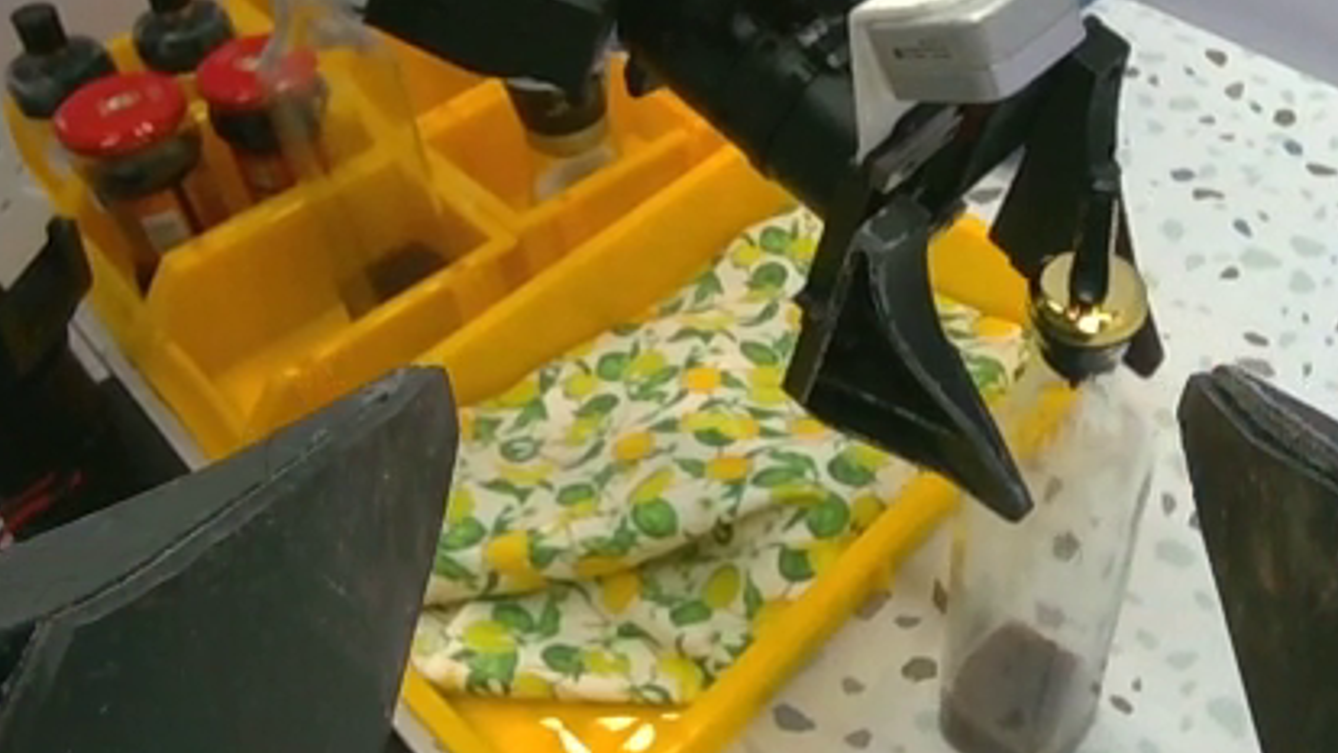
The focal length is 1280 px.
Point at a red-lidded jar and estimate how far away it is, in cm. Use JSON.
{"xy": [127, 127], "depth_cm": 66.6}
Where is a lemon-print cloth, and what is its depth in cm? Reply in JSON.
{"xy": [644, 499], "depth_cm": 56.7}
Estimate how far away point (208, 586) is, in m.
0.093
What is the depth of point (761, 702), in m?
0.540
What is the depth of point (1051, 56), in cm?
34.1
